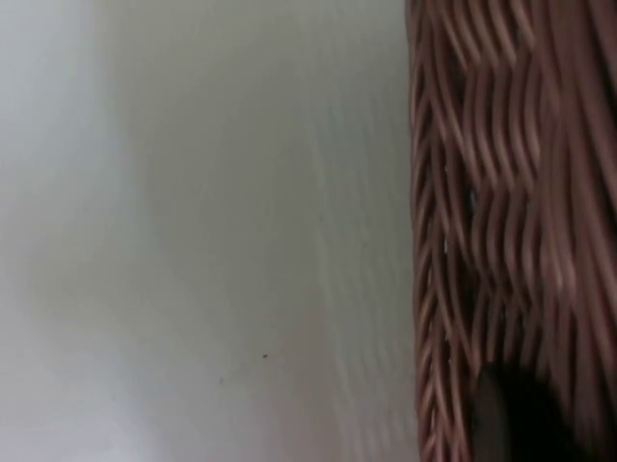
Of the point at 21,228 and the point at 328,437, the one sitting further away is the point at 328,437.
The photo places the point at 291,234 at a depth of 0.16 m.
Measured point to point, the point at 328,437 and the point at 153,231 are 0.08 m apart.
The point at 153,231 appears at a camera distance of 0.15 m.
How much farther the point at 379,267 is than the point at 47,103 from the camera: 0.03 m.
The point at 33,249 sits 0.13 m from the camera.
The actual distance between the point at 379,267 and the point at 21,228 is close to 0.09 m.
